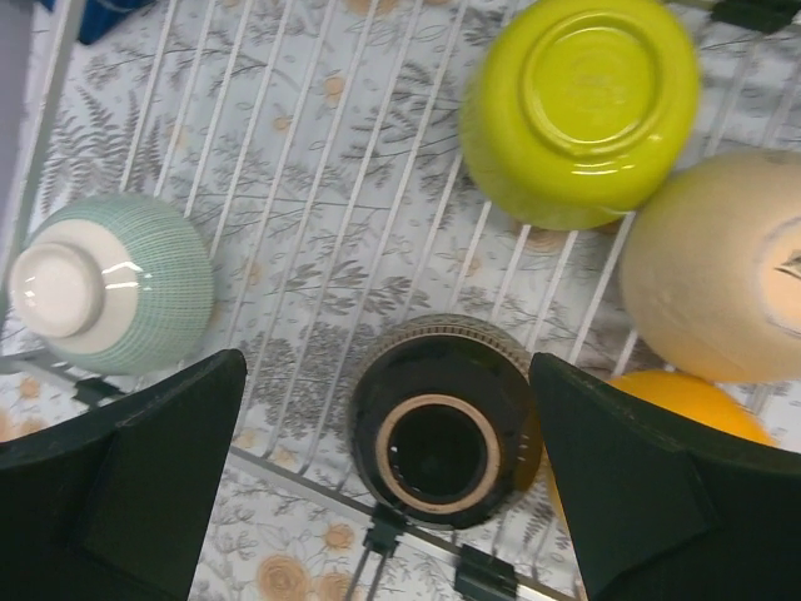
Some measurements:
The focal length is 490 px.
left or right from the gripper to the yellow bowl near [577, 115] = right
gripper tip distance to the pale teal-white bowl near [113, 282] = 0.173m
TCP approach offset of the yellow bowl near [577, 115] = 0.109m
